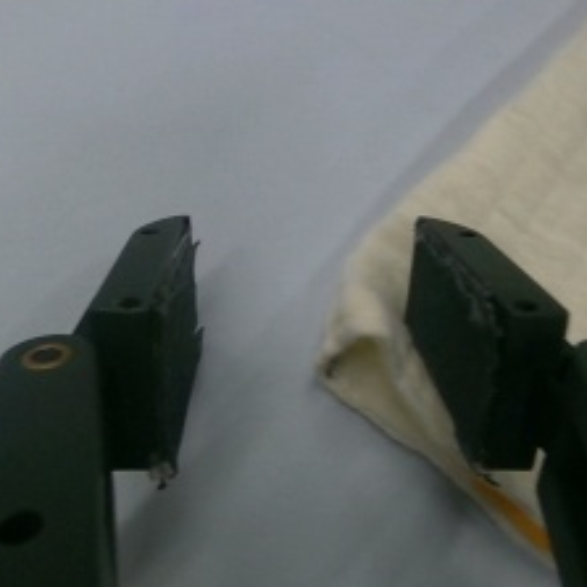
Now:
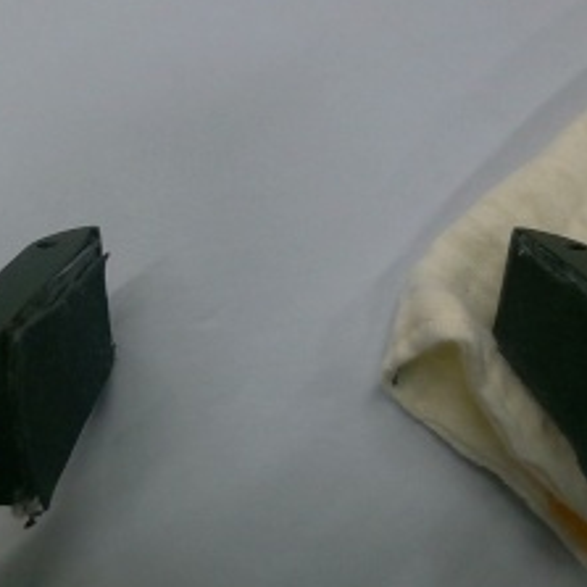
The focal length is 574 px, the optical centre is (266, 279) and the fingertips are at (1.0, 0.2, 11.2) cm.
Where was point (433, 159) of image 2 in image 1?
[378, 151]
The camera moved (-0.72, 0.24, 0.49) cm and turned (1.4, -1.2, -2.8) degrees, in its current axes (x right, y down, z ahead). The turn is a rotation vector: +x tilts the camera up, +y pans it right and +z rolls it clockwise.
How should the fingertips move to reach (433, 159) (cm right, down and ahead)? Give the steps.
Same point in image 1: (378, 151)
Lens distortion: small
Without the rotation = (378, 151) rotated by (-1.4, 1.2, 2.8) degrees = (396, 171)
Disparity in x = 396 − 433 = -37 px
Pixels from centre = 396 − 266 = 130 px
Depth = (focal length × move right − pixels from centre × move ahead) / disparity = (574 × (-0.72) − 130 × 0.49) / (-37) = (-413.28 − 63.7) / (-37) = -476.98 / (-37) = 12.9 cm
Right of the camera = (x − centre x) × depth / focal length = (433 − 266) × 12.9 / 574 = 3.8 cm
Down from the camera = (y − centre y) × depth / focal length = (159 − 279) × 12.9 / 574 = -2.7 cm
Offset = (right, down, depth) − fingertips = (3.8, -2.7, 12.9) − (1.0, 0.2, 11.2) = (2.8, -2.9, 1.7) cm
Would closing now pinch that exact spot? no
